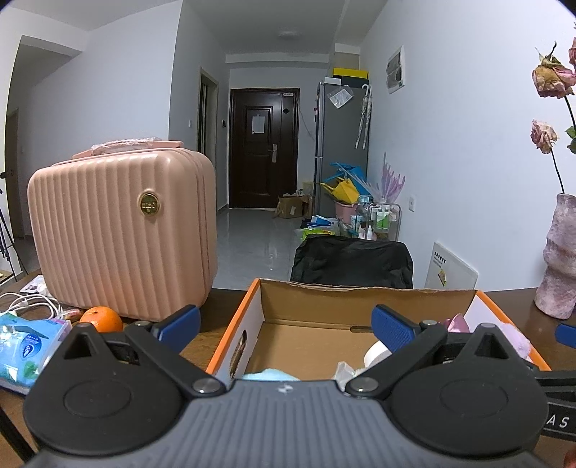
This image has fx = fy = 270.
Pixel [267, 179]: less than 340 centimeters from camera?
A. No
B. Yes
A. No
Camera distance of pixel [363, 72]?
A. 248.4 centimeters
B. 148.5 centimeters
A. 248.4 centimeters
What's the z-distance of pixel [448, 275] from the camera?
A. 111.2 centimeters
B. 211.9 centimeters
A. 111.2 centimeters
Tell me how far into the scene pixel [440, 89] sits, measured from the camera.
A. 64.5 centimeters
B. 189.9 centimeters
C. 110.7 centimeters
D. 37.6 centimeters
C. 110.7 centimeters
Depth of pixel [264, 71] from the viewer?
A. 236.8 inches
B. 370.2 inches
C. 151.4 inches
C. 151.4 inches
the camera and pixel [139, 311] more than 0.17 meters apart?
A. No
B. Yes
B. Yes
